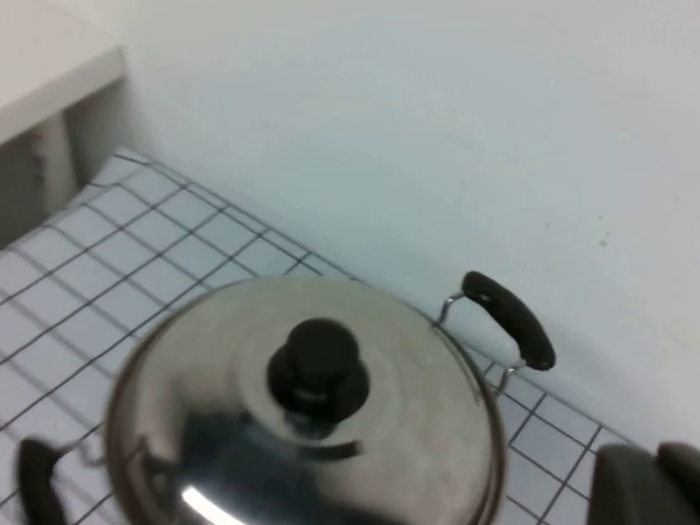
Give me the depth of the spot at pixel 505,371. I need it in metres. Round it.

~0.68 m.

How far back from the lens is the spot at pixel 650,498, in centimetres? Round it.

~10 cm.

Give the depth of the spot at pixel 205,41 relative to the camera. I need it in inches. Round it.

~27 in.

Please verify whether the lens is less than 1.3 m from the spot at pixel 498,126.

Yes.

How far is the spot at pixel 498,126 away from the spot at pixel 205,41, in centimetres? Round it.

~28 cm.

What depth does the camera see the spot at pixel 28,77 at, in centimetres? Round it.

~71 cm.

